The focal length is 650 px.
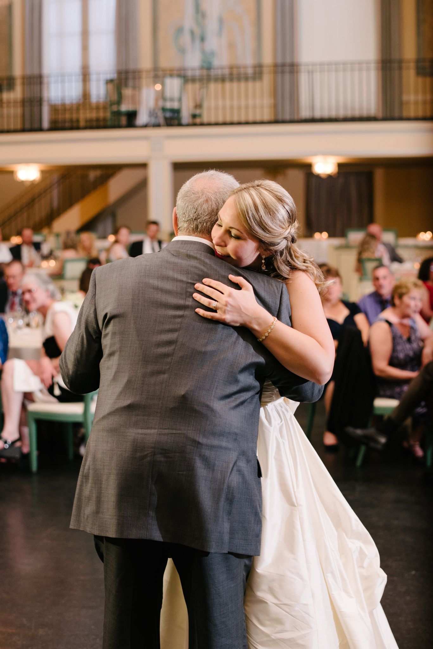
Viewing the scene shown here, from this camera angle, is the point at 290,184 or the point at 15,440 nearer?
the point at 15,440

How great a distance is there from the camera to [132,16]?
38.9 ft

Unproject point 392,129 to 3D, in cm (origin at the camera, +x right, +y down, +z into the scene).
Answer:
(277, -307, 1021)

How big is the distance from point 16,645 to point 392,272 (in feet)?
22.3

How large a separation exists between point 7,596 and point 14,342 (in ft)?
7.40

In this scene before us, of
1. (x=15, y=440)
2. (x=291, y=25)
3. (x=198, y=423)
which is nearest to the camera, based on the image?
(x=198, y=423)

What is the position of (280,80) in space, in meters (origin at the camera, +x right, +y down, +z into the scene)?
(1.14, -4.33, 11.48)

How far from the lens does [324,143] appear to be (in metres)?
10.2

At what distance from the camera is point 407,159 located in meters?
10.8

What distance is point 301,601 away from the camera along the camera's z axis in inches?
56.6

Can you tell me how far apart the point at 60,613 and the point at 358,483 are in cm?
196

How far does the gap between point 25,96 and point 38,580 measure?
11311 mm

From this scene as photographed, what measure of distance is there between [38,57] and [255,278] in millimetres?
12402

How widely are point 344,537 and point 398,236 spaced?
12072mm

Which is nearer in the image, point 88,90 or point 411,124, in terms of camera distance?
point 411,124

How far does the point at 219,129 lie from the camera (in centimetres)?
1034

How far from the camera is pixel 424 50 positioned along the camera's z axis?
11.5 metres

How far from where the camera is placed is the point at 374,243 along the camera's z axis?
24.9 feet

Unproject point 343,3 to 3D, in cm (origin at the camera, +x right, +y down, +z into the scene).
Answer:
(226, -573, 1155)

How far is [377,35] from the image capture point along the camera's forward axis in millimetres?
11531

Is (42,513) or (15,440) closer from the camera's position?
(42,513)

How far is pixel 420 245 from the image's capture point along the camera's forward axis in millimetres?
10188

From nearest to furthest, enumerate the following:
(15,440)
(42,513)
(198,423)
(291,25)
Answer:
(198,423)
(42,513)
(15,440)
(291,25)
